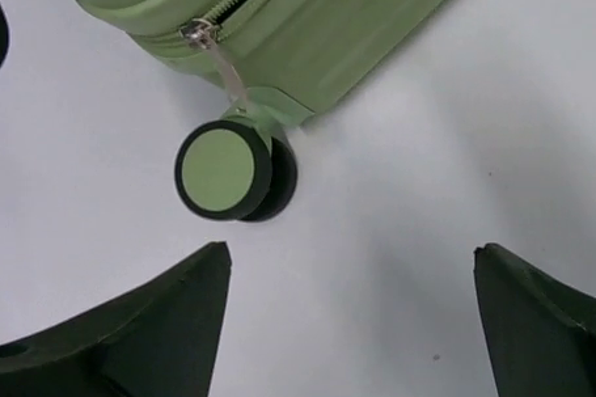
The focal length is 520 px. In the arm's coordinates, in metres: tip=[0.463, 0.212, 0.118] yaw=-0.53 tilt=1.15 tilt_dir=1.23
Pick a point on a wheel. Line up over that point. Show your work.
Wheel: at (224, 163)
Going straight down, the gripper lands at: (443, 280)
Error right in the picture: about -0.106 m
Error up in the picture: about 0.063 m
Picture right, in the arm's axes = (cos(yaw), sin(yaw)) = (cos(-0.53), sin(-0.53)) = (0.863, -0.506)
Picture up, in the arm's axes = (-sin(yaw), cos(yaw)) = (0.506, 0.863)
Move = error right * picture right + error up * picture up = -0.106 * (0.863, -0.506) + 0.063 * (0.506, 0.863) = (-0.060, 0.108) m
New position = tip + move = (0.463, 0.212) + (-0.060, 0.108) = (0.403, 0.320) m
Length of the move = sqrt((-0.060)^2 + 0.108^2) = 0.124 m
Lined up before moving (within 0.02 m)? 0.124 >= 0.02, so no
